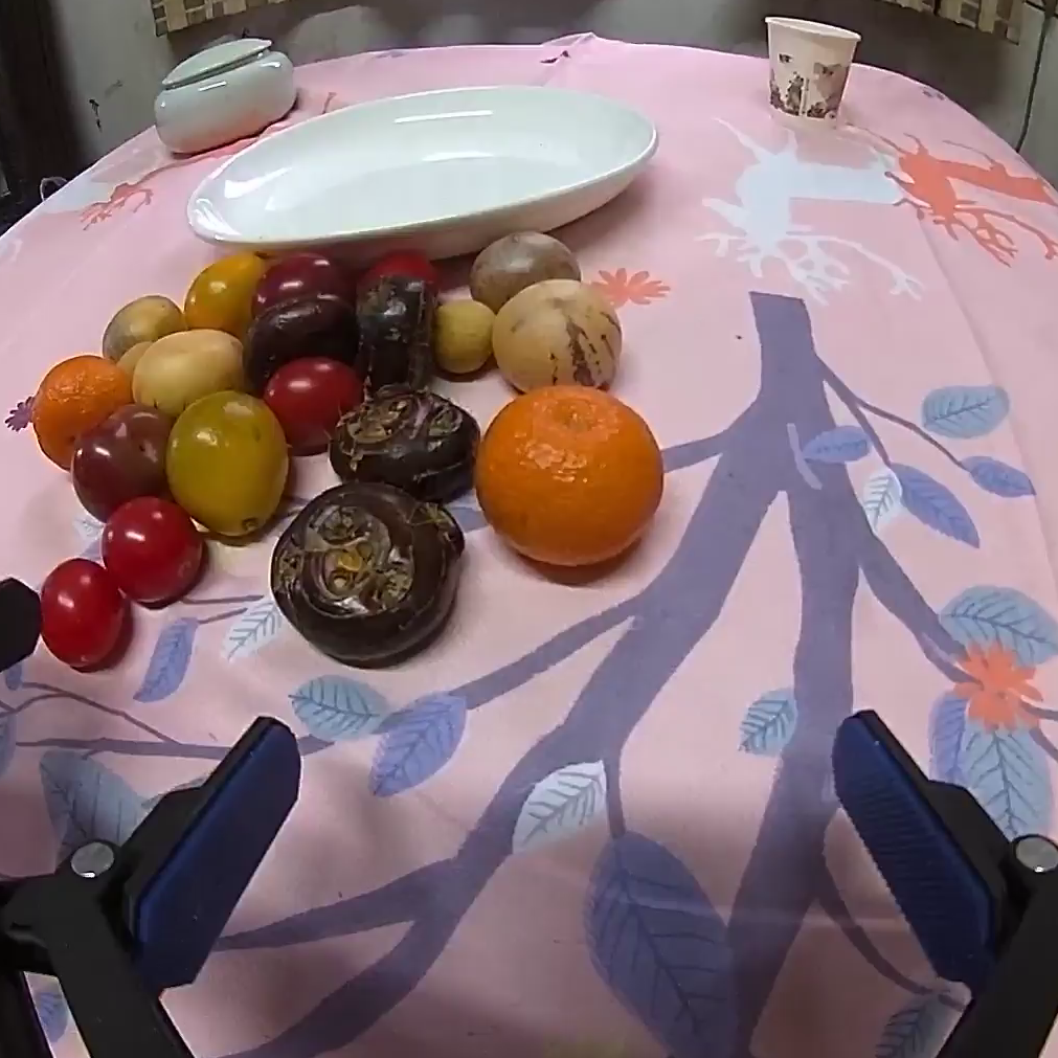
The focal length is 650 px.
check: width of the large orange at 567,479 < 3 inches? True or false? true
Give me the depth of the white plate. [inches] approximately 12.7 inches
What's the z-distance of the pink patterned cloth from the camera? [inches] approximately 4.5 inches
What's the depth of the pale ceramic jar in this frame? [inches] approximately 15.6 inches
